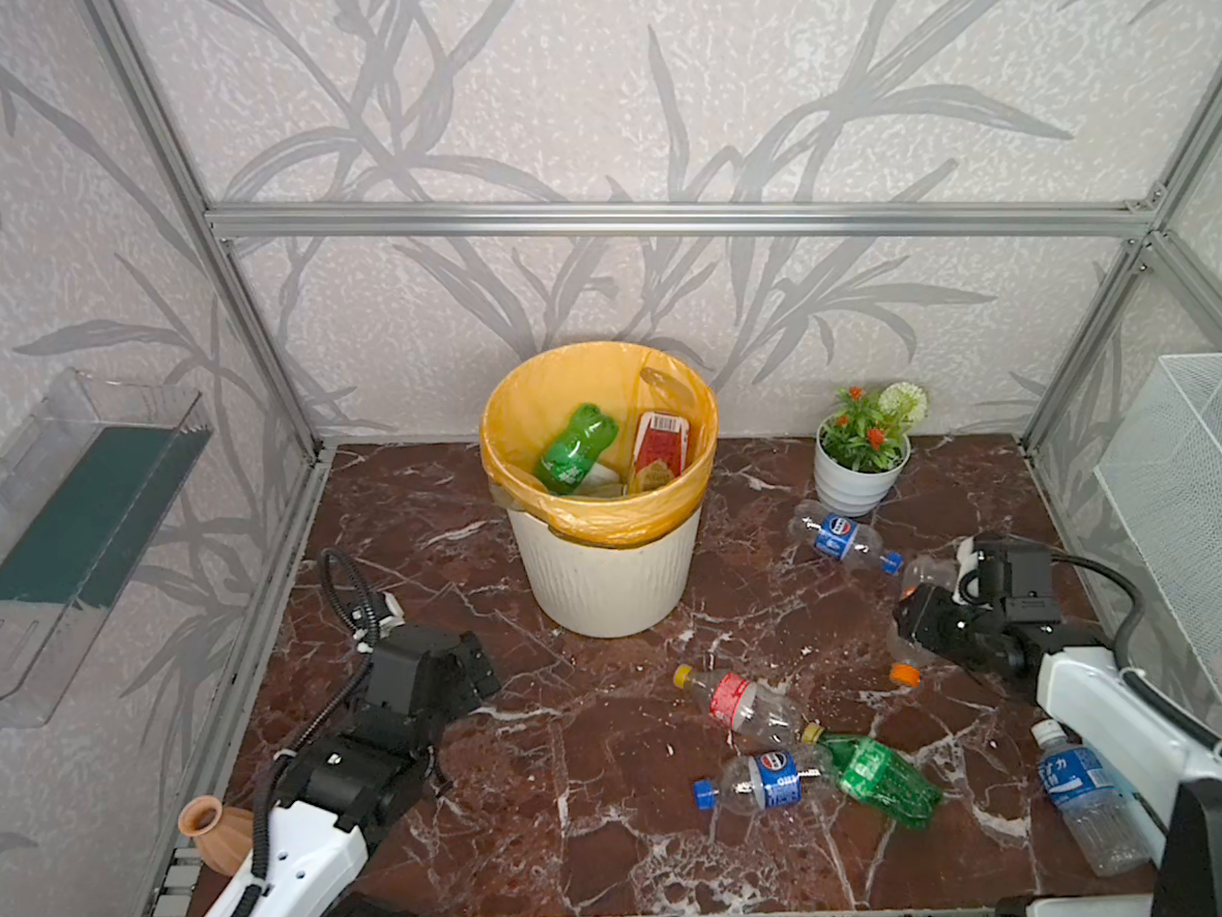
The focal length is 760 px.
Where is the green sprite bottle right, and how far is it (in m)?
(881, 776), 0.867 m
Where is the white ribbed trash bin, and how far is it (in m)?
(585, 590), 0.904 m
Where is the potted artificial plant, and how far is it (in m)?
(863, 449), 1.036 m
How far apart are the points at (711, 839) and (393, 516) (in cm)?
64.5
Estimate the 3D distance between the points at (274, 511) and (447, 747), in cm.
51.9
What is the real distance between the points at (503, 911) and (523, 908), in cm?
2.0
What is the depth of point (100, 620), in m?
0.643
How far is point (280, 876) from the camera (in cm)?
48.9
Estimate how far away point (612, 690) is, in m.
0.961
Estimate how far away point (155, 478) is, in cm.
70.0
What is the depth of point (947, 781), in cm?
88.6
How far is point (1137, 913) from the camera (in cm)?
51.9
